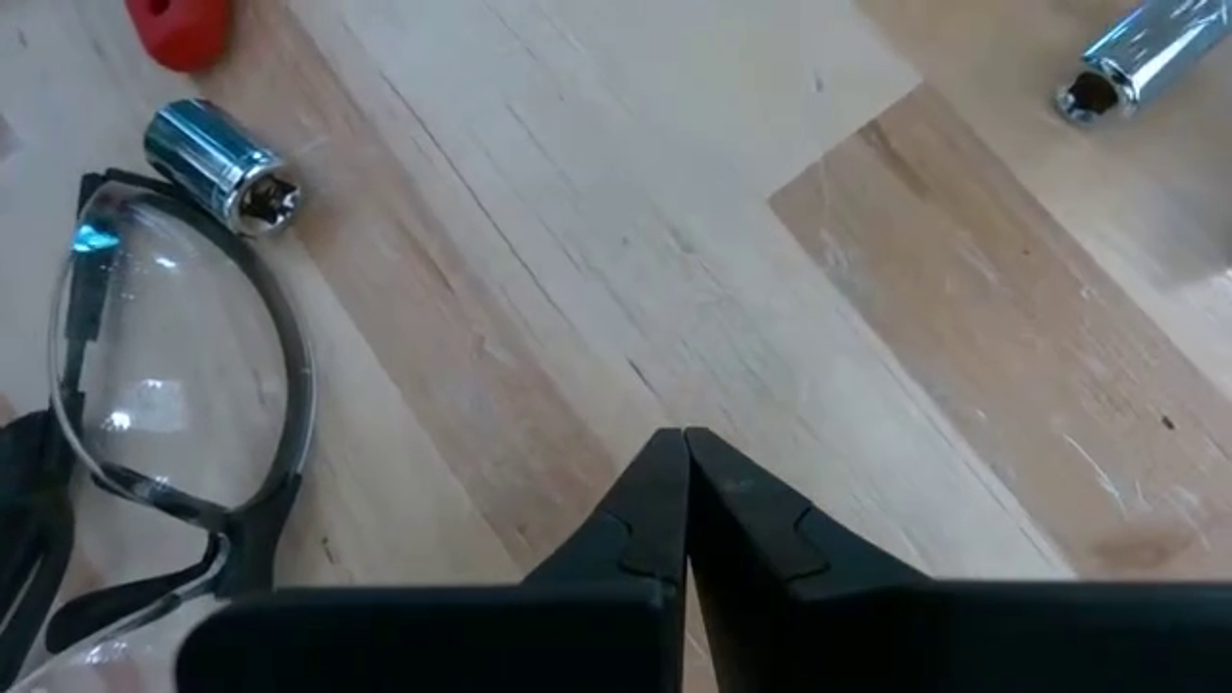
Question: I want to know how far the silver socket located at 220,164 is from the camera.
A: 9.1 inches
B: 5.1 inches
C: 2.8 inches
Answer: B

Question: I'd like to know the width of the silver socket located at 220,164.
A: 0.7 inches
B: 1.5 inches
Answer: A

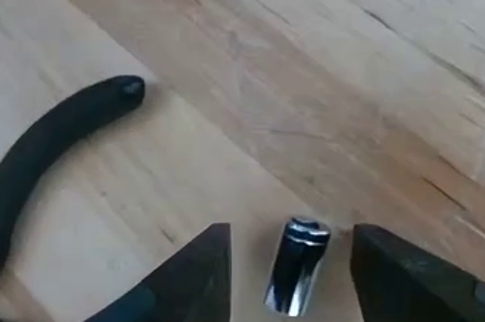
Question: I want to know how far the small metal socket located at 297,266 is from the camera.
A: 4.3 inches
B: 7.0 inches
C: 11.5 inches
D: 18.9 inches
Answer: A

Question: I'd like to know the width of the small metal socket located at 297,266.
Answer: 0.4 inches.

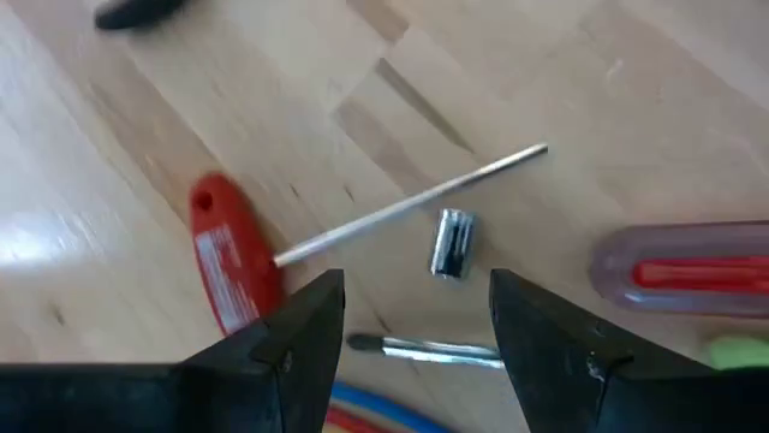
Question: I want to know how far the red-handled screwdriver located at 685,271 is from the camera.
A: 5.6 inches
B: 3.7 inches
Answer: B

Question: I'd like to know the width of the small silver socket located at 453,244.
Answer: 0.5 inches.

